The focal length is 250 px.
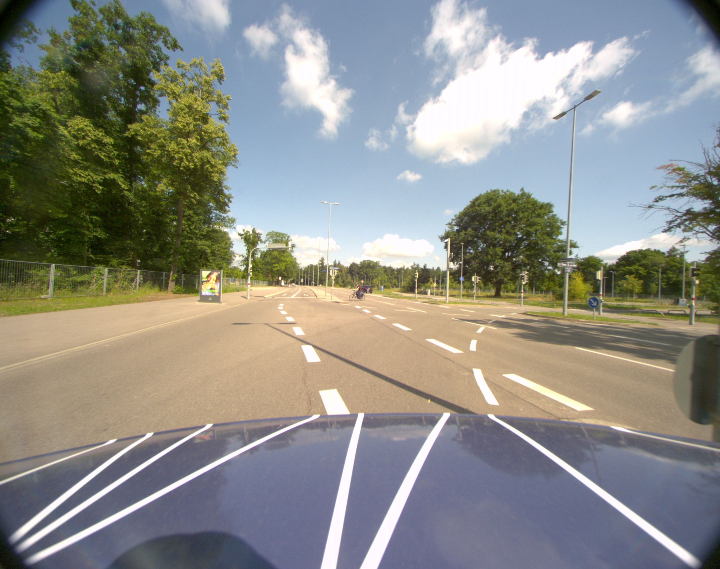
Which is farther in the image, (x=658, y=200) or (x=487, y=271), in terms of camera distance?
(x=487, y=271)

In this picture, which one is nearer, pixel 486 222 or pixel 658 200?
pixel 658 200

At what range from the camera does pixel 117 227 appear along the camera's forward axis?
63.0 feet

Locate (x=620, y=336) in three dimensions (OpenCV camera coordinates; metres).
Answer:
(9.67, 1.83, 9.45)

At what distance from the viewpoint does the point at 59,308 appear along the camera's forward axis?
11.9m

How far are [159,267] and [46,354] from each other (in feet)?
77.3

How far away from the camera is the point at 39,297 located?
13.1 m

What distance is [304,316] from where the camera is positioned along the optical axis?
13.4 meters

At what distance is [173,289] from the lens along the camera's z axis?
71.8ft

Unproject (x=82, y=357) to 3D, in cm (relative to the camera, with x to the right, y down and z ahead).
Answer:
(-618, 156, 561)

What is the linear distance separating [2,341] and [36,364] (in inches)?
113

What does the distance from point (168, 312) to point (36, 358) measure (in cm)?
824

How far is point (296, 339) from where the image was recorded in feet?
25.8

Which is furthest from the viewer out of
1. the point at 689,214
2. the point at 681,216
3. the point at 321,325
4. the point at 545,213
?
the point at 545,213

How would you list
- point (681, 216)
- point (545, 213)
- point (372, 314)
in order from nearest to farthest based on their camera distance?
point (372, 314), point (681, 216), point (545, 213)

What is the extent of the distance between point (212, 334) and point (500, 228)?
44180 mm

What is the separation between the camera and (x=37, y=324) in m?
8.45

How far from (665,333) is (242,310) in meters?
21.5

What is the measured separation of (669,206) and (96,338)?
3560 centimetres

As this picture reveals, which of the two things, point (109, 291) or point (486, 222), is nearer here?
point (109, 291)

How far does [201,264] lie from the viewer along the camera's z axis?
120ft

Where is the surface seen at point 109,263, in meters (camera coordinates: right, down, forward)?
(-19.32, -1.82, 19.41)

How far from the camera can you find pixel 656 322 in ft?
50.1
